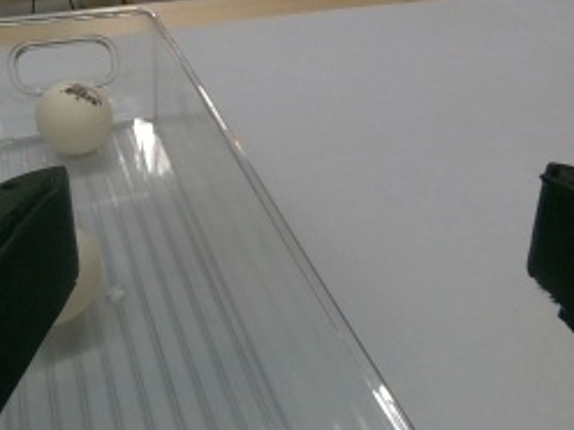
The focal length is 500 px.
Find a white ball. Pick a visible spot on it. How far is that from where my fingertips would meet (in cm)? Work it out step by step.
Where the fingertips would meet: at (295, 188), depth ≈ 11.4 cm
White ball: at (72, 114), depth ≈ 26.1 cm
Forward = object depth - fingertip depth = 26.1 - 11.4 = 14.7 cm
Right of the fingertips ≈ -10.3 cm
Down from the fingertips ≈ -2.9 cm
Straight-line distance = √(forward² + right² + down²) = √(14.7² + (-10.3)² + (-2.9)²) = 18.2 cm
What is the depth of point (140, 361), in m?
0.197
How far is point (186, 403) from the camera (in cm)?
18.6
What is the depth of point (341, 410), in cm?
18.9
